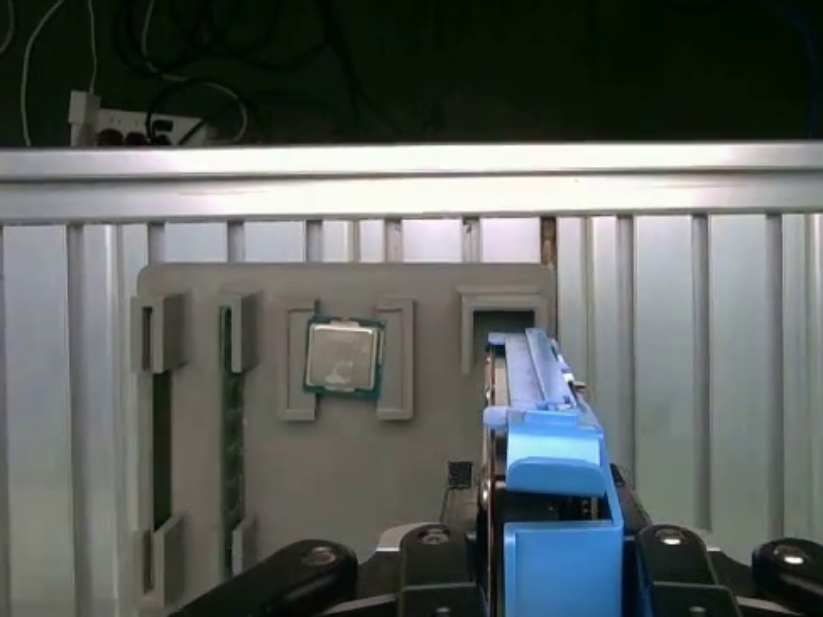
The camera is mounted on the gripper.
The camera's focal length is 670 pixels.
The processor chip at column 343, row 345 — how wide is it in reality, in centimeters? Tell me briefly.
To grasp the processor chip at column 343, row 345, the gripper must open about 3.4 centimeters.
